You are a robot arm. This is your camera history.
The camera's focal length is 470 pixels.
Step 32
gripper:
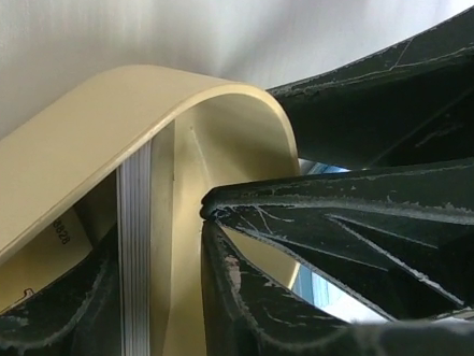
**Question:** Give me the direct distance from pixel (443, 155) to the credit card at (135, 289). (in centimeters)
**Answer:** 11.1 centimeters.

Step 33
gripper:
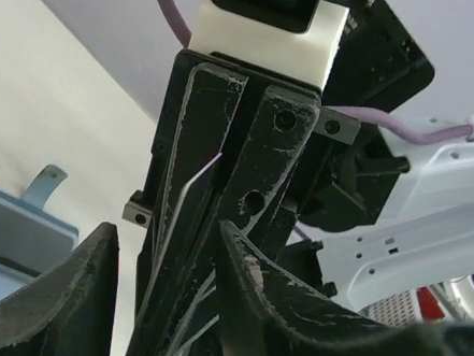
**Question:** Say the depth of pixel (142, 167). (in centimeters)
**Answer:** 58.3 centimeters.

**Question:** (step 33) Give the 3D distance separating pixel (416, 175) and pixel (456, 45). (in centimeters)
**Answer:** 40.8 centimeters.

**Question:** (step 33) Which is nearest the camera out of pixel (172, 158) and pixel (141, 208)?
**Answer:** Pixel (172, 158).

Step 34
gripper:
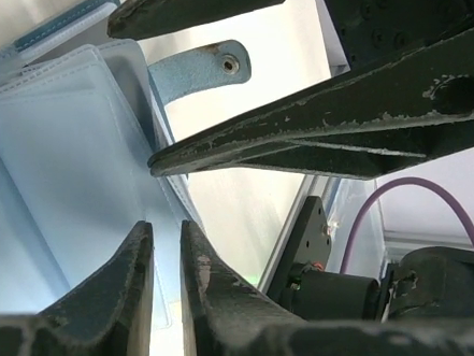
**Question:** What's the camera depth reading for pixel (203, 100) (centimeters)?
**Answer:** 26.8 centimeters.

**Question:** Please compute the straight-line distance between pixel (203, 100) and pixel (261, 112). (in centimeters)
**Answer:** 15.2 centimeters.

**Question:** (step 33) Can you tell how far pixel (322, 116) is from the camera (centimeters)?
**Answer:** 19.2 centimeters.

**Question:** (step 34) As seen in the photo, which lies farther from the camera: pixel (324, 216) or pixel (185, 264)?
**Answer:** Pixel (324, 216).

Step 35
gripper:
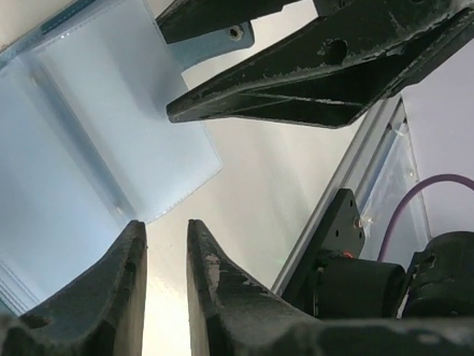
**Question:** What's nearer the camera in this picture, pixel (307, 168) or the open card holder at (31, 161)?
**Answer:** The open card holder at (31, 161).

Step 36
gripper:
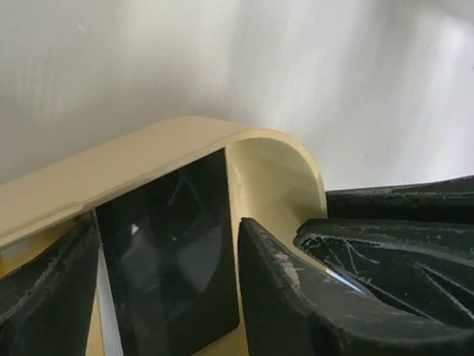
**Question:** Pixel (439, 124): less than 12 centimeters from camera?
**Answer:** No.

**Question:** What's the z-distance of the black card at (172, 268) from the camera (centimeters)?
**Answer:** 15.9 centimeters.

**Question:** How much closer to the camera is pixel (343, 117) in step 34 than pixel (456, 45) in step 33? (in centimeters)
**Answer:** 53.6 centimeters.

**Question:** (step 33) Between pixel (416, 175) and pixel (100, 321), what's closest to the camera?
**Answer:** Pixel (100, 321).

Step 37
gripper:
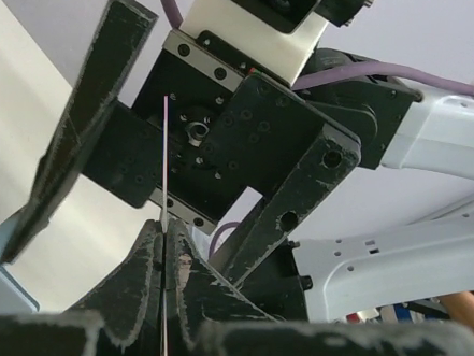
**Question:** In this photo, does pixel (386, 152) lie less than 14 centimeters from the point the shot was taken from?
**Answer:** No.

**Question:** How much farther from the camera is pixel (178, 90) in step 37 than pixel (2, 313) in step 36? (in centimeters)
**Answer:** 15.0 centimeters.

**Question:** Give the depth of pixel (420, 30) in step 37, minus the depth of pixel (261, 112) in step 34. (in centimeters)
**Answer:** 48.4 centimeters.

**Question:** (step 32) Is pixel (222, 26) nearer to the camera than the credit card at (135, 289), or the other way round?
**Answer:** The credit card at (135, 289).

